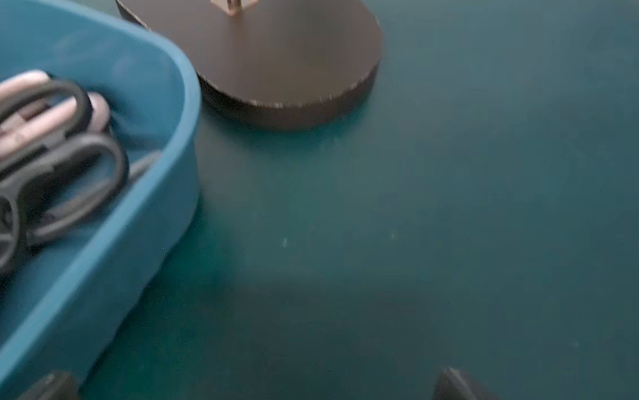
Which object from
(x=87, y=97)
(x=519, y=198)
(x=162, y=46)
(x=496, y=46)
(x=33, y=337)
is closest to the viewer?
(x=33, y=337)

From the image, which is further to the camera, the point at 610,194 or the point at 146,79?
the point at 610,194

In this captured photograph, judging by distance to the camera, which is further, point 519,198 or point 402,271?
point 519,198

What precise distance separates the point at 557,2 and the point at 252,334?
33.6 centimetres

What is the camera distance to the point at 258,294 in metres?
0.170

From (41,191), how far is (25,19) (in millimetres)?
88

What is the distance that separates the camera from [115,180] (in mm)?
163

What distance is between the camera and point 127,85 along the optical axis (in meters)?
0.182

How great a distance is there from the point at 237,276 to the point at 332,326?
4.6 centimetres

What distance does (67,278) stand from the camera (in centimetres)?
9.6

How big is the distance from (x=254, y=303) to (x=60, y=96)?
0.143 m

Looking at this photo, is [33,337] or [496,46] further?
[496,46]

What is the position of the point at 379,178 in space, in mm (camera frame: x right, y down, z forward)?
(30, -11, 216)

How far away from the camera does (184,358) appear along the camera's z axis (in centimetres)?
15.1

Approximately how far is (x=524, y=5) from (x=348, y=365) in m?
0.298

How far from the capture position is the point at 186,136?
0.127 metres

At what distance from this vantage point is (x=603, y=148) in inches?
9.79

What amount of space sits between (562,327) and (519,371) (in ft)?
0.097

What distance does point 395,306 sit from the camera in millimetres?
179

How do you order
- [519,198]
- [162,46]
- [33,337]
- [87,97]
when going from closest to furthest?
[33,337]
[162,46]
[87,97]
[519,198]

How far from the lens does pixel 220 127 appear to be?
219 millimetres

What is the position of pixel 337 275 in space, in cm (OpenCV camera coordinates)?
(0.6, 3.2, 18.2)

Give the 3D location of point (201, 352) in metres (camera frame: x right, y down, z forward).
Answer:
(-0.049, 0.059, 0.153)
